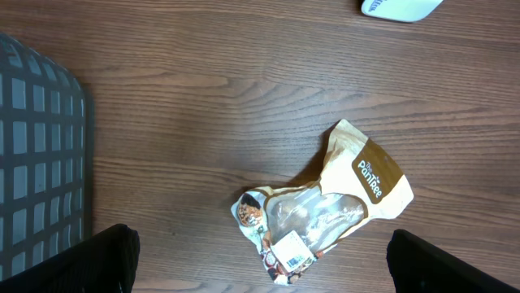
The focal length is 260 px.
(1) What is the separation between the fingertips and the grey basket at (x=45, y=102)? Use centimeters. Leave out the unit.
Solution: 25.3
